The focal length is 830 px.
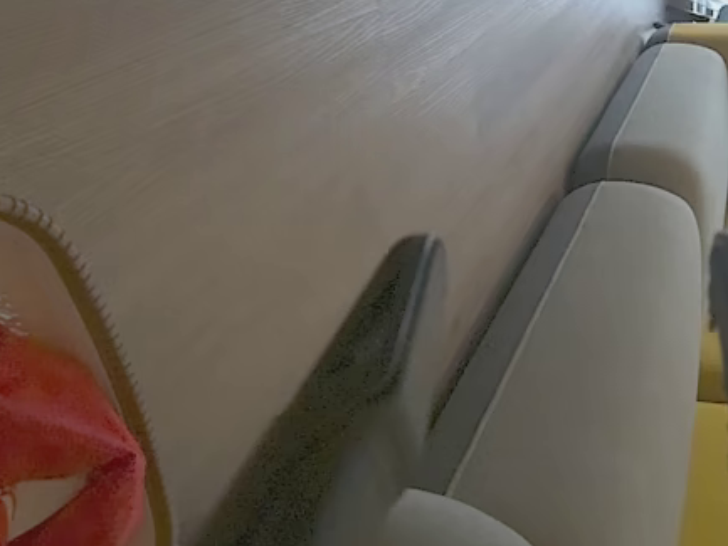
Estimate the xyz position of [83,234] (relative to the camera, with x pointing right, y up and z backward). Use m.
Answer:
(-0.198, 0.032, -0.673)

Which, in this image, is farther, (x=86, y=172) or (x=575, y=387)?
(x=575, y=387)

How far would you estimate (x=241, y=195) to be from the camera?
2.765 feet

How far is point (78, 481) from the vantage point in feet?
1.627

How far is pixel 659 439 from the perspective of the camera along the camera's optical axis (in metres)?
1.223

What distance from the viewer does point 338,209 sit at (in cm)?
101.4

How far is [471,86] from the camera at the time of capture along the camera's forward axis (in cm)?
136.3

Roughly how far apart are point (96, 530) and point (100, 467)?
0.111 ft

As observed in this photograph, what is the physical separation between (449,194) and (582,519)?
0.535 metres

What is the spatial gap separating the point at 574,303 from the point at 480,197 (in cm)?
24.9

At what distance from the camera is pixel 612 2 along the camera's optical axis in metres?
2.367

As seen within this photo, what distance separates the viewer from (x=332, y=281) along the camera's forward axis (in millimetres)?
1019

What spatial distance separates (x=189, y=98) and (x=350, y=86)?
0.282m

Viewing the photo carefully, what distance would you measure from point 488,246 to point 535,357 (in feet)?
0.919

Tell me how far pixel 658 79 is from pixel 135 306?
6.630ft

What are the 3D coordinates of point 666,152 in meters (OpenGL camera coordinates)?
(0.717, 0.286, -1.890)

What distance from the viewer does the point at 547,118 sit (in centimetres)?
178.9

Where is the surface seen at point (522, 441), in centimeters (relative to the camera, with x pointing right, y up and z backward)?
(21.4, -23.2, -115.2)

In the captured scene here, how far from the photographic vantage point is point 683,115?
2.087 meters
